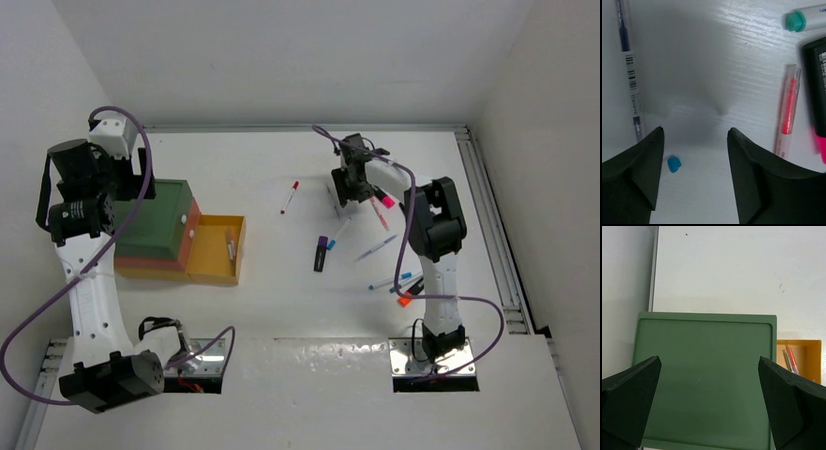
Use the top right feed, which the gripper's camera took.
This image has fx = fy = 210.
[request] Based on this photo, what's the distance between the small blue cap near (674, 164) and the red pen near (788, 109)? (in meters) Number only.
[reply] 0.104
[request] What's the range from the camera to the small blue cap near (674, 164)? (in meters) Number only.
[reply] 0.176
[request] To grasp the small blue cap near (674, 164), what opening width is needed? (in meters) Number only.
[reply] 0.012
